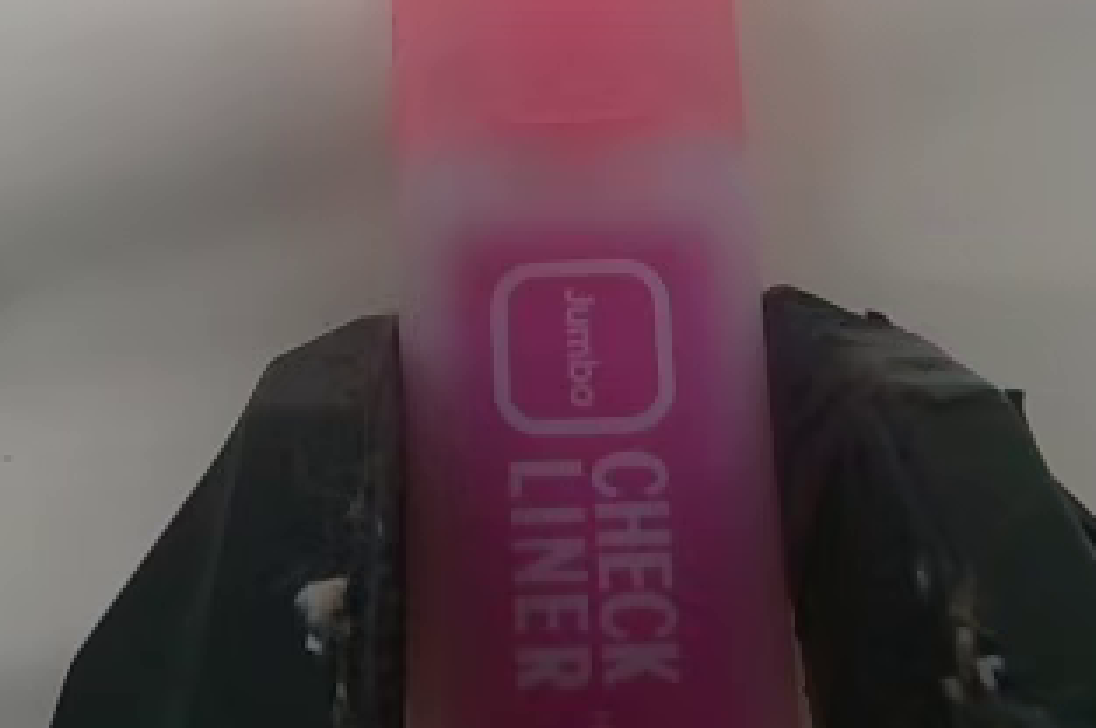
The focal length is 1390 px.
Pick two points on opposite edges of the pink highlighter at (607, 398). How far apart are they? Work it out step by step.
Real span ≈ 2.2 cm
Endpoints: (406, 400), (764, 398)
Span in the image = sqrt((764 - 406)^2 + (400 - 398)^2) = 358 px
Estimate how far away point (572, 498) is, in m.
0.080
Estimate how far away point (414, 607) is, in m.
0.081
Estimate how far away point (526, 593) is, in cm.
7.9
